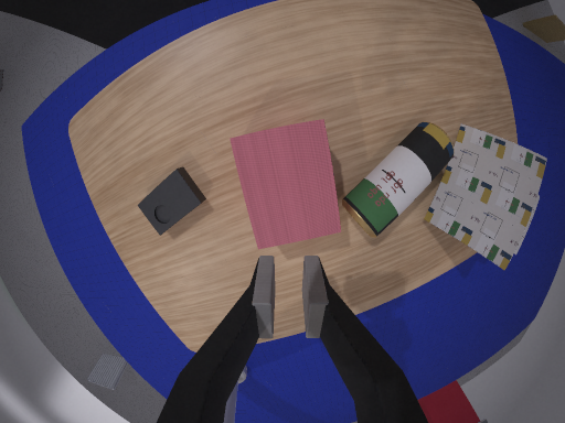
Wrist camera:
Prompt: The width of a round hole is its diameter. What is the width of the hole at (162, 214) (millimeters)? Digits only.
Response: 22

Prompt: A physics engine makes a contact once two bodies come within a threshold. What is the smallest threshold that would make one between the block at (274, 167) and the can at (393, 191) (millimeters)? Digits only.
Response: 12

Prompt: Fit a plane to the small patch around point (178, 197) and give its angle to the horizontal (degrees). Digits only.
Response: 0

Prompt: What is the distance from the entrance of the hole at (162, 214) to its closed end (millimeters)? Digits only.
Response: 4

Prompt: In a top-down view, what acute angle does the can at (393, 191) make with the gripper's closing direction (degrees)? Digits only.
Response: 44

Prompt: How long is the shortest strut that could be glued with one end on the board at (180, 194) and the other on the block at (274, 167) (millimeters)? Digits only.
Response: 52

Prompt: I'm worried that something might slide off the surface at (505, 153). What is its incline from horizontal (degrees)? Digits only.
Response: 60

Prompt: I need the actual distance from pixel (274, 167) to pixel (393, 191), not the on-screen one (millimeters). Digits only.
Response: 111

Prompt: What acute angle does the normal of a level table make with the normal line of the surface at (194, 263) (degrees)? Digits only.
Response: 0

